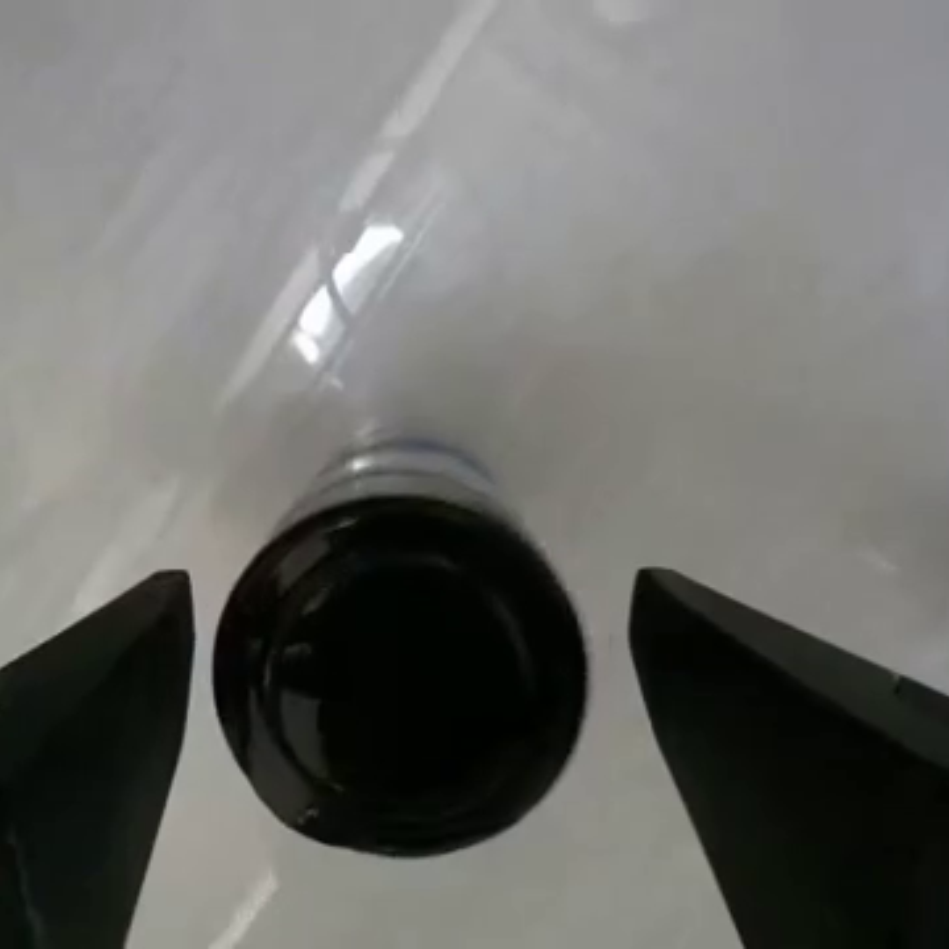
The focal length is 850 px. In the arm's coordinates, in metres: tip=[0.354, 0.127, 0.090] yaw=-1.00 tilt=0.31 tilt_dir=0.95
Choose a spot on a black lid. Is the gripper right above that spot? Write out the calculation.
Black lid: pixel (396, 673)
Going straight down, the gripper lands at: (437, 617)
Gap right in the picture ≈ -0.004 m
Gap up in the picture ≈ -0.003 m
Picture right, in the arm's axes = (cos(yaw), sin(yaw)) = (cos(-1.00), sin(-1.00)) = (0.540, -0.841)
Picture up, in the arm's axes = (-sin(yaw), cos(yaw)) = (0.841, 0.540)
Move = gap right × picture right + gap up × picture up = -0.004 × (0.540, -0.841) + (-0.003) × (0.841, 0.540) = (-0.005, 0.002) m
Target = tip + move = (0.354, 0.127) + (-0.005, 0.002) = (0.349, 0.129) m
Length of the move = √((-0.005)² + 0.002²) = 0.005 m
Lined up (within 0.02 m)? 0.005 < 0.02, so yes
